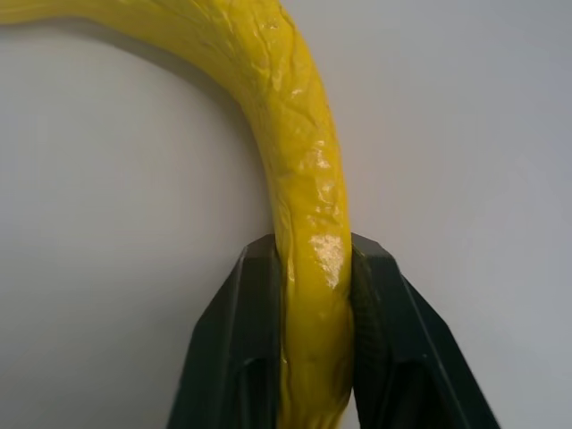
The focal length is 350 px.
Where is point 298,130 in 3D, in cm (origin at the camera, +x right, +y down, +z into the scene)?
(0.4, -1.8, 7.6)

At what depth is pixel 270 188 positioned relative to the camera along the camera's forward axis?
0.272 ft

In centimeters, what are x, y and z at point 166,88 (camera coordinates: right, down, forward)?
(-3.6, -4.0, 11.2)

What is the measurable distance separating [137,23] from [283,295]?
0.081 meters

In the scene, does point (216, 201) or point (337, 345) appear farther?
point (216, 201)

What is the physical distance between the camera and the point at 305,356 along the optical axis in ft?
0.228

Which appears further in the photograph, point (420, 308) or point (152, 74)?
point (152, 74)

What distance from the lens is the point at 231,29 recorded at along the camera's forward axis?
3.09 inches

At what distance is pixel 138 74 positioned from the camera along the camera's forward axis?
112mm

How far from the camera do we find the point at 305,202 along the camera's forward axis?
0.244ft

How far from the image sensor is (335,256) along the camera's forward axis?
0.238 ft

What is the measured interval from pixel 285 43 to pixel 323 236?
0.142ft

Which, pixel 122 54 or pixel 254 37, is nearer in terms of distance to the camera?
pixel 254 37

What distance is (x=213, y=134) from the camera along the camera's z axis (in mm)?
111

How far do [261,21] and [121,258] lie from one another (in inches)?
2.87

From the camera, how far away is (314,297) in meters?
0.070

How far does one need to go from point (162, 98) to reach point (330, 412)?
99 mm

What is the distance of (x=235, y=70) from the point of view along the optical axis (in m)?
0.086

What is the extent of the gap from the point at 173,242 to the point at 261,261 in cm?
4.3

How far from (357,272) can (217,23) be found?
0.063 metres

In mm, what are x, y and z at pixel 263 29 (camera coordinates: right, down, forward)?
(-4, -40, 78)
